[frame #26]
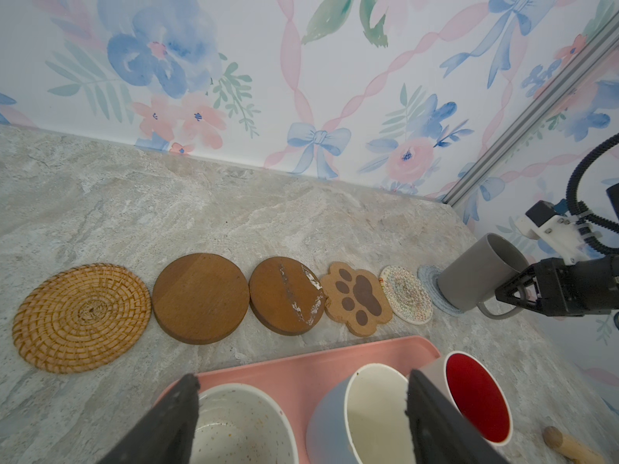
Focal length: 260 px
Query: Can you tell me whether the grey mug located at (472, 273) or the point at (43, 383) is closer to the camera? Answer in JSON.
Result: {"value": "point at (43, 383)"}
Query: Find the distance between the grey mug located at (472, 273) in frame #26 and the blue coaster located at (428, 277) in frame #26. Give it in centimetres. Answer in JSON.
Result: {"value_cm": 7.6}
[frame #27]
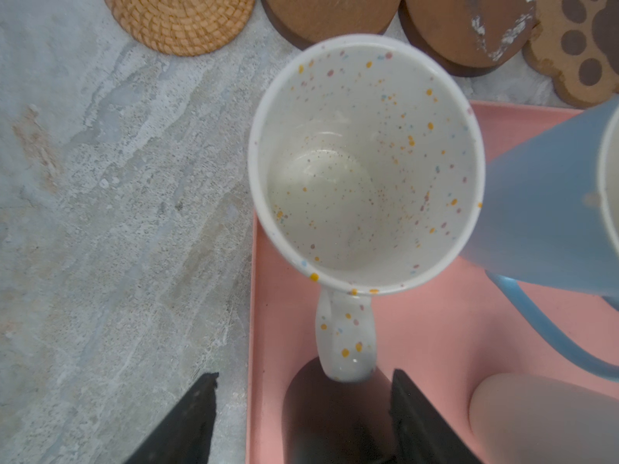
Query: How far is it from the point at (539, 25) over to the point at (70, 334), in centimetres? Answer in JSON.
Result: {"value_cm": 41.2}
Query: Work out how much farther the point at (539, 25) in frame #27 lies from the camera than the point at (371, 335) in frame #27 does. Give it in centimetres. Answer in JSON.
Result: {"value_cm": 12.0}
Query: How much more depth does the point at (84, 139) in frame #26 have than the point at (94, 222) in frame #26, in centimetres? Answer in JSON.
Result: {"value_cm": 7.3}
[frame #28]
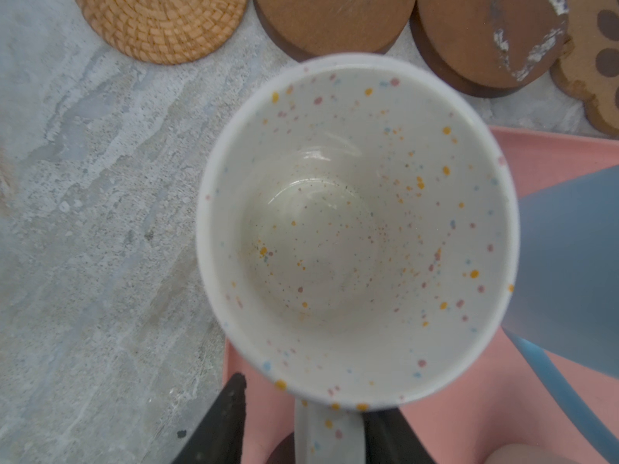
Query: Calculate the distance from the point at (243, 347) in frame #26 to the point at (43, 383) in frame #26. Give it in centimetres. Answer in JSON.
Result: {"value_cm": 16.9}
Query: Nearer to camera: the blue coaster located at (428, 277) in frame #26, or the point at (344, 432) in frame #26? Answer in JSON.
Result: {"value": "point at (344, 432) in frame #26"}
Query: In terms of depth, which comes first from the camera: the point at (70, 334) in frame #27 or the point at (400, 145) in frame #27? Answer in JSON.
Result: {"value": "point at (400, 145) in frame #27"}
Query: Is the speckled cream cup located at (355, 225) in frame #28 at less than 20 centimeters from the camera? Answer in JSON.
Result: {"value": true}
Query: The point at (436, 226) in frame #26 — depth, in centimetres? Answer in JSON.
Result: {"value_cm": 65.5}
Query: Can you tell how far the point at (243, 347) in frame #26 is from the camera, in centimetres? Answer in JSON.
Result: {"value_cm": 28.9}
